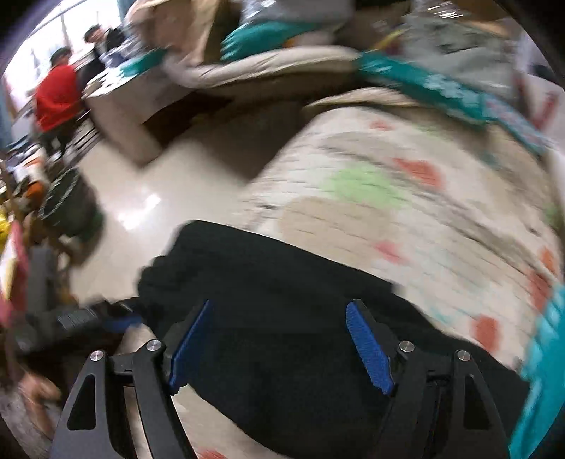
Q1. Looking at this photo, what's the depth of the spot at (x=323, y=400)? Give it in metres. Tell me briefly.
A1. Somewhere near 0.153 m.

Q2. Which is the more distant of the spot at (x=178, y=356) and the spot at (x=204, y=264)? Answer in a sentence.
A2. That would be the spot at (x=204, y=264).

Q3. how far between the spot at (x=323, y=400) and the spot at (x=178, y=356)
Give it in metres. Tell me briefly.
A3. Just about 0.153 m.

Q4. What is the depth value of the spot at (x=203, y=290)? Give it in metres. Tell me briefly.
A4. Close to 0.217 m.

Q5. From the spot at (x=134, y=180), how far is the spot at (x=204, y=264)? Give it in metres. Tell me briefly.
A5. About 0.920 m, straight-line.

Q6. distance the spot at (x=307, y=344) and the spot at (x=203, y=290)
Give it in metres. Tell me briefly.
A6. About 0.119 m.

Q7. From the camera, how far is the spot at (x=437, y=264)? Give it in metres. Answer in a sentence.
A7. The spot at (x=437, y=264) sits about 0.211 m away.

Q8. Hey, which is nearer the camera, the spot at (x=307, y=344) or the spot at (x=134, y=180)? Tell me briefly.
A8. Should be the spot at (x=307, y=344).

